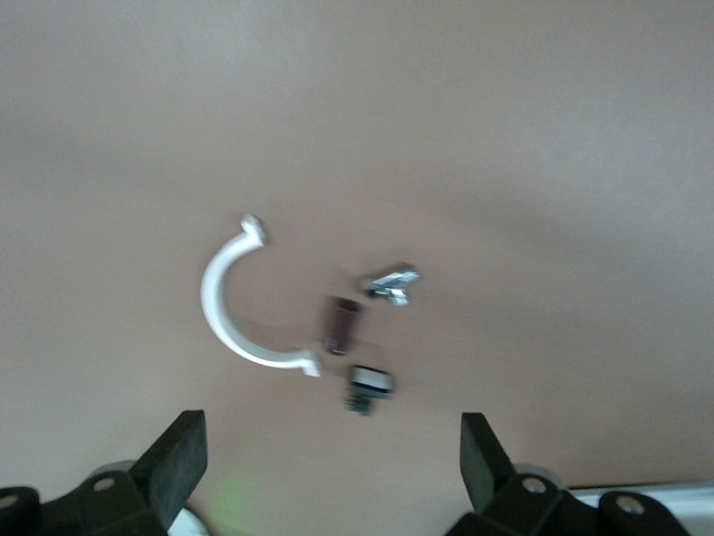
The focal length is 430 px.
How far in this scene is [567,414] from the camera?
55.8 cm

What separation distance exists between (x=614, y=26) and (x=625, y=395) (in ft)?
1.40

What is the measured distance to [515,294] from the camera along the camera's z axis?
0.50 metres

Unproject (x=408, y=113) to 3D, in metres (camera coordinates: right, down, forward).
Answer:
(0.048, -0.159, 0.430)

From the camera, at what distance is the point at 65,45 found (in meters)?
0.41

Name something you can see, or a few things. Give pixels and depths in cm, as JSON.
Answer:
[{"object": "clip", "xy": [211, 300], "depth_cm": 48.5}]

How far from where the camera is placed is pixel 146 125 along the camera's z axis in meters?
0.44

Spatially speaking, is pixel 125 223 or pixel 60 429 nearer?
pixel 125 223

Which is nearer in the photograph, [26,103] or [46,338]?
[26,103]

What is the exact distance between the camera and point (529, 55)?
1.343 feet

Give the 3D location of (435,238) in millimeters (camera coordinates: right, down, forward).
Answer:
(82, -38, 475)

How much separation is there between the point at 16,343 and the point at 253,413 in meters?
0.30

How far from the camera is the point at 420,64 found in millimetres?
414

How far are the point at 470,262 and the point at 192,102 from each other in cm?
33.6

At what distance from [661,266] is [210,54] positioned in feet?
1.74

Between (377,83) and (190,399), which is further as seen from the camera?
(190,399)

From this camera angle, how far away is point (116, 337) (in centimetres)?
52.6

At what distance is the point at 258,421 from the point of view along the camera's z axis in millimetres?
567
